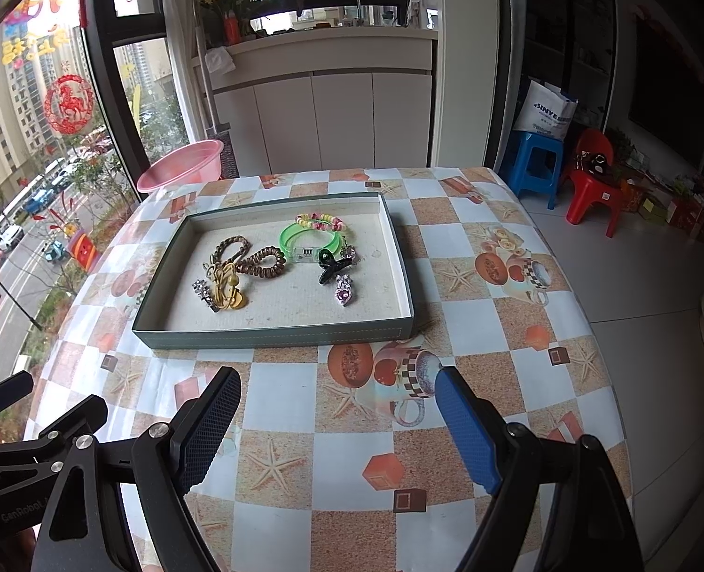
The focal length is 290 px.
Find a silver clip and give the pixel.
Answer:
(203,293)

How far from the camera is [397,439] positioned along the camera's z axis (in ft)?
0.68

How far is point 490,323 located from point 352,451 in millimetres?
187

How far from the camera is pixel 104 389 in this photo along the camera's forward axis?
0.733ft

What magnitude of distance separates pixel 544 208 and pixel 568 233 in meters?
0.23

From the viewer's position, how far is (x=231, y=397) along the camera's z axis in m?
0.10

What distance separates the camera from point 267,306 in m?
0.30

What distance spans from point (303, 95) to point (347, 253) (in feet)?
4.07

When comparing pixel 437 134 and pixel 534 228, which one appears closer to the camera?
pixel 534 228

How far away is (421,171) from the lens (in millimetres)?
502

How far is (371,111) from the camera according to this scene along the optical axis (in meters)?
1.24

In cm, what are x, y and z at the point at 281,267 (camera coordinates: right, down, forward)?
(-8.0, -2.2, 32.4)

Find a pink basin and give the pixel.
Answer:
(182,164)

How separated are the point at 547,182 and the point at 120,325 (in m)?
1.90

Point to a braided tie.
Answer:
[229,248]

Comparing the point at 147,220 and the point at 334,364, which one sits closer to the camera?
the point at 334,364

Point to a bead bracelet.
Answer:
[321, 220]

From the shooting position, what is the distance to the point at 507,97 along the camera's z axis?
993 mm

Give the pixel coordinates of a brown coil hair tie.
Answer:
(262, 260)

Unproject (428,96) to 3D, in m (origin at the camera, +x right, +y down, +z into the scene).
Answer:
(0.386, -0.928, 1.158)

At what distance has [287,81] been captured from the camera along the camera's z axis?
1104 millimetres

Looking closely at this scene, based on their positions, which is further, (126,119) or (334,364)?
(126,119)

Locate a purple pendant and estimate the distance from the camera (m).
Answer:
(344, 293), 0.299 m
